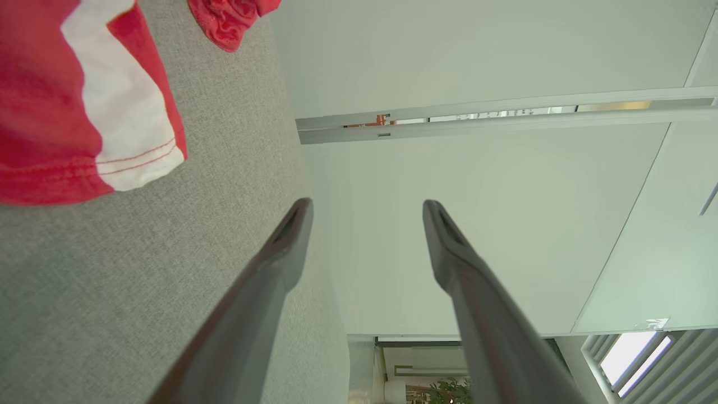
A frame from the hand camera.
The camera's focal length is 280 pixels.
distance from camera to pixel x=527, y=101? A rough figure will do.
About 66 centimetres

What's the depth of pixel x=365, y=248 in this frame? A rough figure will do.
About 96 centimetres

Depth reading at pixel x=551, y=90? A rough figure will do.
About 64 centimetres

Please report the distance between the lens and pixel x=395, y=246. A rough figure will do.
About 94 centimetres

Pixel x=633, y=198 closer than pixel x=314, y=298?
No

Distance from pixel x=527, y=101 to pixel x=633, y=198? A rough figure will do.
About 47 centimetres

